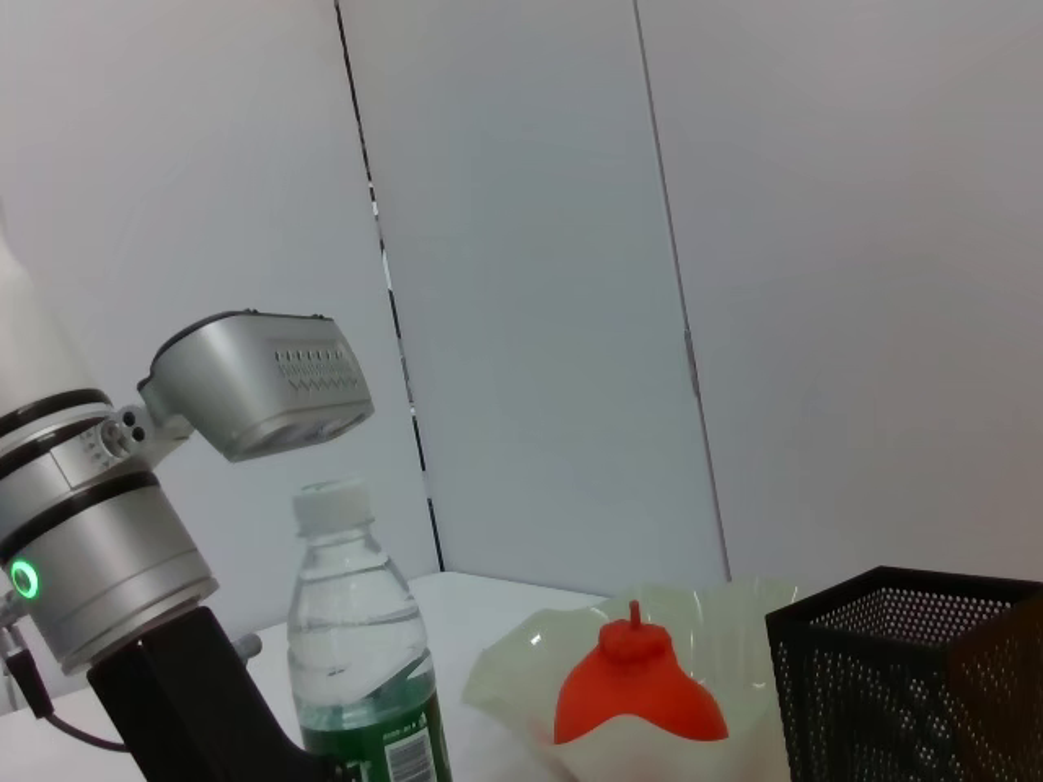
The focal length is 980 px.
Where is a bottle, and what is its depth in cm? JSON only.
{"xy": [360, 658], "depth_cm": 40.8}
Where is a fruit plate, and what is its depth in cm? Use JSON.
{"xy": [714, 626], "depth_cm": 60.2}
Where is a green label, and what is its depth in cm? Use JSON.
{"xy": [403, 748], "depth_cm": 40.8}
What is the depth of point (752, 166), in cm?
63.4
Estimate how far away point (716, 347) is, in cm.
68.7
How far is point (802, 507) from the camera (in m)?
0.65
